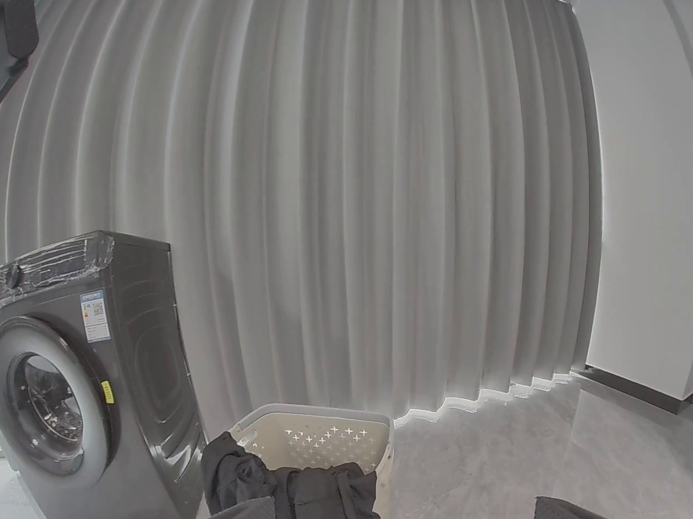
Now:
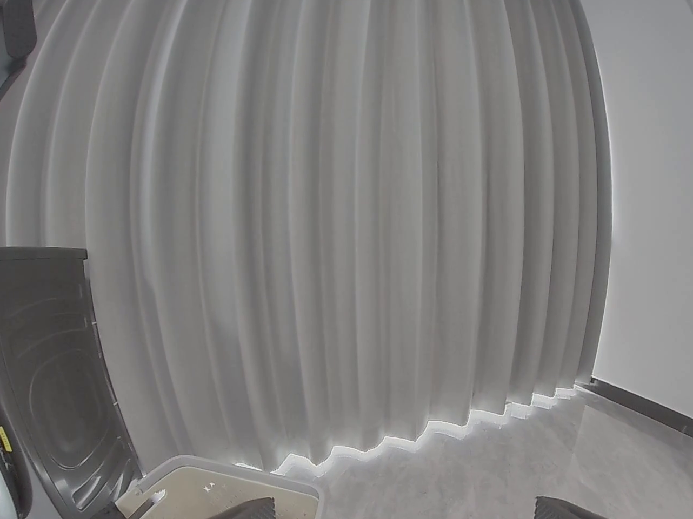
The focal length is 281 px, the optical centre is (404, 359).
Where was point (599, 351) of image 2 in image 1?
[592, 341]
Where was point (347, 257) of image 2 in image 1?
[386, 260]
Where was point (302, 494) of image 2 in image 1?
[377, 423]
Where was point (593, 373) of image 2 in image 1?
[587, 361]
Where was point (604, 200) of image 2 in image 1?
[595, 209]
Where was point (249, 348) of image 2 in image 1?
[309, 329]
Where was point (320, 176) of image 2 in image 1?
[366, 195]
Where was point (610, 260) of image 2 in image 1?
[600, 262]
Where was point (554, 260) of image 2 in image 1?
[550, 262]
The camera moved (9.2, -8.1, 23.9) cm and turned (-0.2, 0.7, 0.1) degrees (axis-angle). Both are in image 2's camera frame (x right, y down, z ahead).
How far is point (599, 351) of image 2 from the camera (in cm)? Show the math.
Match in image 1: (592, 341)
Lens distortion: too large to triangulate
Depth by eye ≈ 150.6 cm
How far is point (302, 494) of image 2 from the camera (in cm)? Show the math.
Match in image 1: (377, 423)
Lens distortion: too large to triangulate
Depth by eye ≈ 44.4 cm
